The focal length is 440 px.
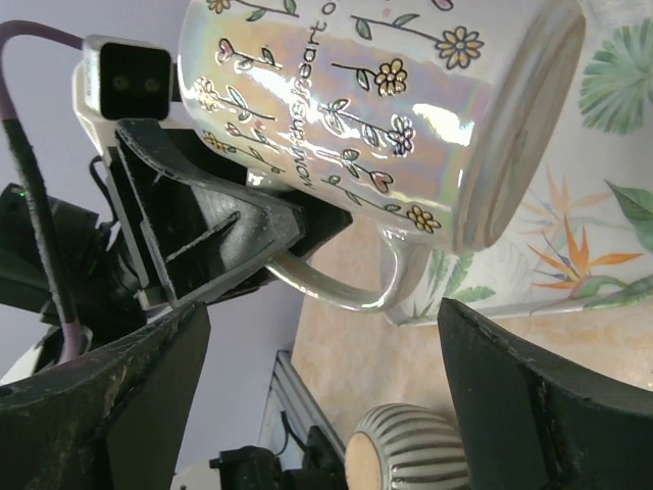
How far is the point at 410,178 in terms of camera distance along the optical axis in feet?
0.40

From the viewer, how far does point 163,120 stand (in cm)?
26.7

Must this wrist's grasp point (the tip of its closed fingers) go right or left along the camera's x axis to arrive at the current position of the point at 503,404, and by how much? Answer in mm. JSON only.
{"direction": "right", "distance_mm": 40}

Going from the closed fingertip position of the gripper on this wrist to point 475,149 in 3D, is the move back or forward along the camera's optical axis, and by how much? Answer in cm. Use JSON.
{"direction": "back", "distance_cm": 4.2}

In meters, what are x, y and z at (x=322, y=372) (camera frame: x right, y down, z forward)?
(-0.005, 0.180, 0.624)

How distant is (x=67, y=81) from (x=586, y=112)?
0.62 m

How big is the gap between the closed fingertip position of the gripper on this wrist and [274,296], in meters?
0.64

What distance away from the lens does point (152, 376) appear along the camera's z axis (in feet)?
0.34

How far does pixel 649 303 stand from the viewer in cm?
24.4

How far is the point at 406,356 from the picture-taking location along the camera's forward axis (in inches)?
17.72

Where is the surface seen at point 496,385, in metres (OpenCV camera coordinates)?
(0.039, 0.032, 0.100)

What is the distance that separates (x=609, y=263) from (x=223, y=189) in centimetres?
23.2

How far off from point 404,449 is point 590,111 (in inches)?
10.72

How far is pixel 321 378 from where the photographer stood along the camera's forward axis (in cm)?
62.6

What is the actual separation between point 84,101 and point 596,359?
1.112 ft

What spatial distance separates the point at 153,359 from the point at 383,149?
3.13 inches

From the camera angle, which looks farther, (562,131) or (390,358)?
(390,358)

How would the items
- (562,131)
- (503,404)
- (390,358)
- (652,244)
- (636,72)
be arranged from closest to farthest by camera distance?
(503,404) → (652,244) → (636,72) → (562,131) → (390,358)

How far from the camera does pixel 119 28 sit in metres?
0.60

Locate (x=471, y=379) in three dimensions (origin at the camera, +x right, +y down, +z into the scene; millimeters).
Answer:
(39, 36, 117)

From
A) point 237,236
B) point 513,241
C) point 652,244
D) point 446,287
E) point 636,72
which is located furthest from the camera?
point 446,287

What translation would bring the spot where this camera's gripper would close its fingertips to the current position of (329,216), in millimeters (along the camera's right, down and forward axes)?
(2, -33, 41)

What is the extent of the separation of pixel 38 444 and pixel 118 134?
0.19 meters

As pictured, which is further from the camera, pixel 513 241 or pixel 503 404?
pixel 513 241

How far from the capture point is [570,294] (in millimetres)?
286

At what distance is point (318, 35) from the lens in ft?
0.40
